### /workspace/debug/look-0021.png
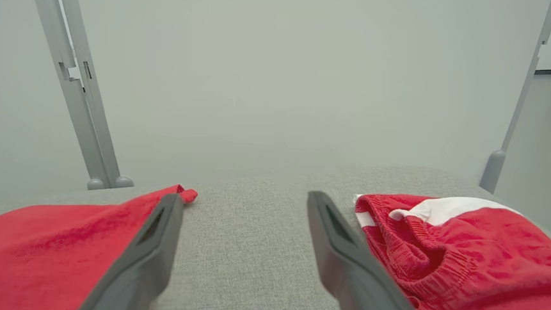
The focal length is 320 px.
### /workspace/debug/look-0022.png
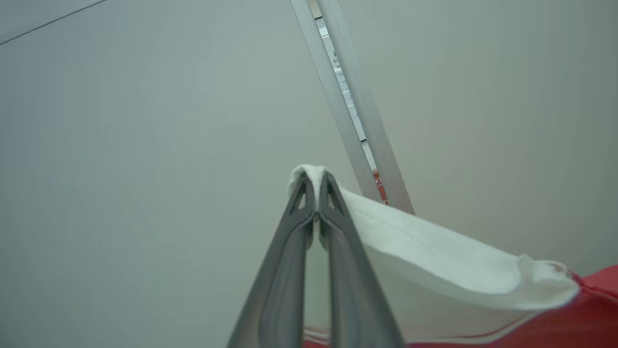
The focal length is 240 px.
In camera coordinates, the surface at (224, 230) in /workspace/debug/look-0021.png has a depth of 32.1 cm.
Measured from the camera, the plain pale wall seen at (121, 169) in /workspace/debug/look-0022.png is 40.3 cm away.
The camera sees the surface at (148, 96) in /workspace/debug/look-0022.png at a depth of 40.2 cm.
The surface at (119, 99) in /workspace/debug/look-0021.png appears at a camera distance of 63.7 cm.
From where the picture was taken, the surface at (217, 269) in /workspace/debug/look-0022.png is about 41.5 cm away.
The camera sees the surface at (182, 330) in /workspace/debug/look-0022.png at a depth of 41.5 cm.
